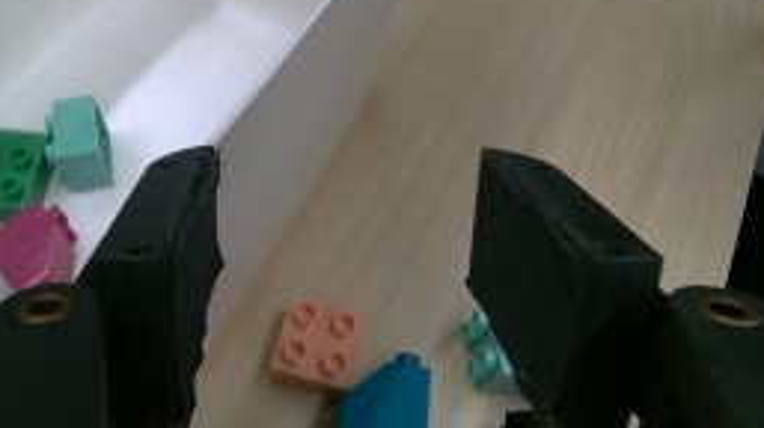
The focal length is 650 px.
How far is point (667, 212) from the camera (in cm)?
31.7
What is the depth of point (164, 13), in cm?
36.5
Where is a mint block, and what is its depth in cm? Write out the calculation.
Pixel: (78, 144)
Opposite edges: (71, 100), (84, 191)
Apparent size = sqrt((84 - 71)**2 + (191 - 100)**2) = 92 px
Real size ~ 4.2 cm
Distance = focal length * real size / apparent size = 650 * 4.2 / 92 = 29.7 cm
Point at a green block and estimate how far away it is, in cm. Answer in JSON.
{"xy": [4, 170], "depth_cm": 28.6}
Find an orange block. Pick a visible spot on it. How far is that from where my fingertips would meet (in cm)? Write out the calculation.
Where the fingertips would meet: pixel (348, 212), depth ~ 11.4 cm
Orange block: pixel (319, 346), depth ~ 25.5 cm
Ahead = object depth - fingertip depth = 25.5 - 11.4 = 14.1 cm
Right of the fingertips ~ 0.1 cm
Down from the fingertips ~ 6.2 cm
Total distance = sqrt(ahead**2 + right**2 + down**2) = sqrt(14.1**2 + 0.1**2 + 6.2**2) = 15.4 cm
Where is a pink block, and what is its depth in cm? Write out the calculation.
Pixel: (31, 245)
Opposite edges: (3, 277), (69, 227)
Apparent size = sqrt((69 - 3)**2 + (277 - 227)**2) = 83 px
Real size ~ 3.3 cm
Distance = focal length * real size / apparent size = 650 * 3.3 / 83 = 25.8 cm
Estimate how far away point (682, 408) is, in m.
0.07
